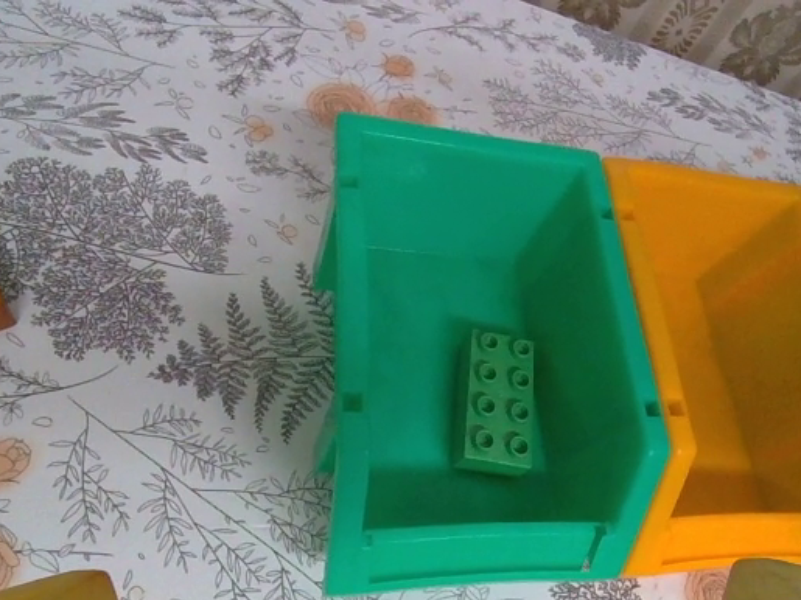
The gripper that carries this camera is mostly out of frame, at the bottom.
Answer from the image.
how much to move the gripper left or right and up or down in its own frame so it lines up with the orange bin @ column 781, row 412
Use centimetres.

right 19 cm, down 8 cm

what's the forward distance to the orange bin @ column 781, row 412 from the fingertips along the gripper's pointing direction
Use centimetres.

20 cm

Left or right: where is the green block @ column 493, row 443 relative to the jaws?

right

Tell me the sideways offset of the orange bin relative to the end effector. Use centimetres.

right 19 cm

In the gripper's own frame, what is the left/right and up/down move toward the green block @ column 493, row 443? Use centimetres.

right 3 cm, down 7 cm

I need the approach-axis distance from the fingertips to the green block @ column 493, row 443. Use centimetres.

15 cm

